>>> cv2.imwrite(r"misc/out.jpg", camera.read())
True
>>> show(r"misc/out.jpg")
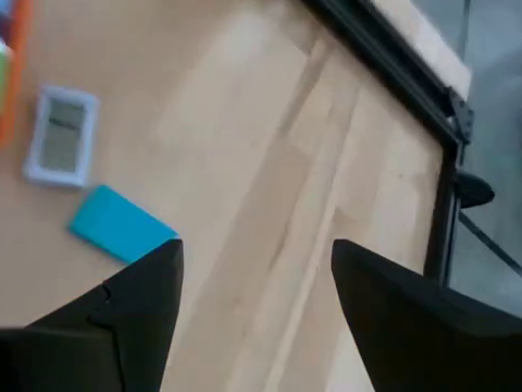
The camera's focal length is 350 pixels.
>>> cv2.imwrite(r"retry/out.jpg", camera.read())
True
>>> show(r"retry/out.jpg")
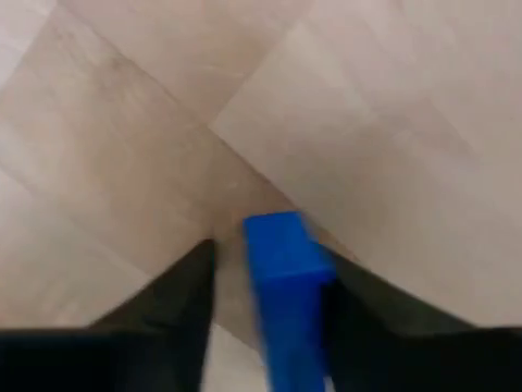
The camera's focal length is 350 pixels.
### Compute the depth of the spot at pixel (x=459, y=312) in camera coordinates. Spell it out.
five inches

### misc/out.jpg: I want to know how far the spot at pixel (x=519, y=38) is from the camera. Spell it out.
one hundred thirty-eight inches

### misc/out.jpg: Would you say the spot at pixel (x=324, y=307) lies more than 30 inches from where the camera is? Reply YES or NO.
NO

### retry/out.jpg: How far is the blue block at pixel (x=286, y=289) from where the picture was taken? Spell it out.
three inches

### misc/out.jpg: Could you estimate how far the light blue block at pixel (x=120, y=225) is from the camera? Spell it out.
nine inches

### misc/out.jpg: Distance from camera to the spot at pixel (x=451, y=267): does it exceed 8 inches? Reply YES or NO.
YES

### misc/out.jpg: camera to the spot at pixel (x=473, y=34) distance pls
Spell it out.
one hundred sixteen inches

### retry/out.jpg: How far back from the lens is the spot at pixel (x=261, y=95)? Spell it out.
four inches

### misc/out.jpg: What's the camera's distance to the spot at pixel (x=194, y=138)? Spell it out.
eleven inches

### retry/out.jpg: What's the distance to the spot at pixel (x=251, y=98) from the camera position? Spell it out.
four inches

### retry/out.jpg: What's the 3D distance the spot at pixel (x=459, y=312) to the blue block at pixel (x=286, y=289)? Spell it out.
three inches

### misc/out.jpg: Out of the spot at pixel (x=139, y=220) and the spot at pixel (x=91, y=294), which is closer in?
the spot at pixel (x=91, y=294)

